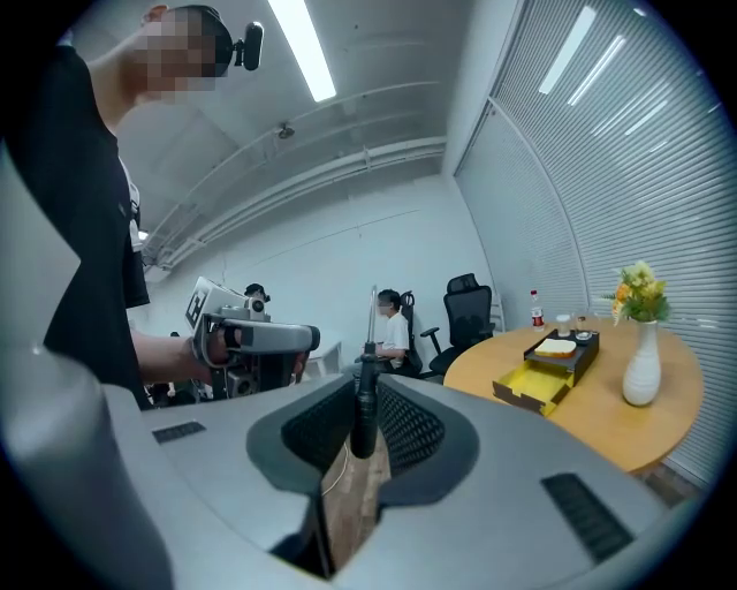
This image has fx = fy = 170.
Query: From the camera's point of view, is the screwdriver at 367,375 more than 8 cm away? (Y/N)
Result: Y
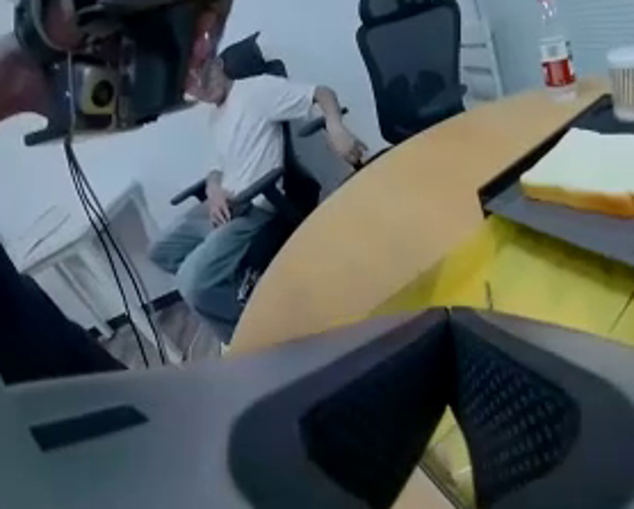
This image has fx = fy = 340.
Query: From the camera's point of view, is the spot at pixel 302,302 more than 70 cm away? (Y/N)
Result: N
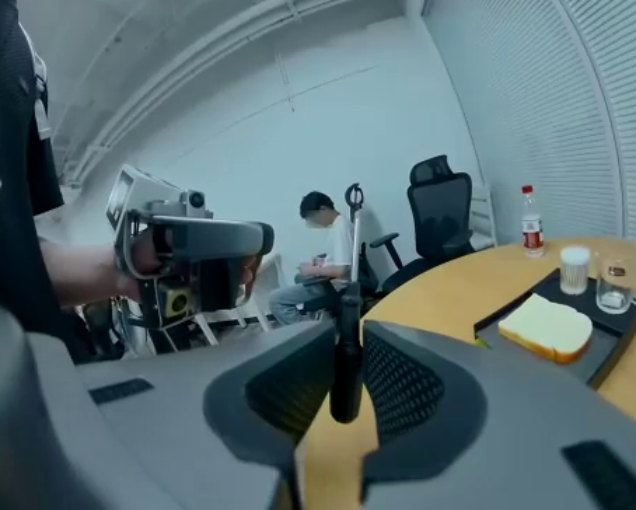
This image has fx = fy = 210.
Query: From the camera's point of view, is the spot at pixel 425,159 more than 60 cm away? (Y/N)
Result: Y
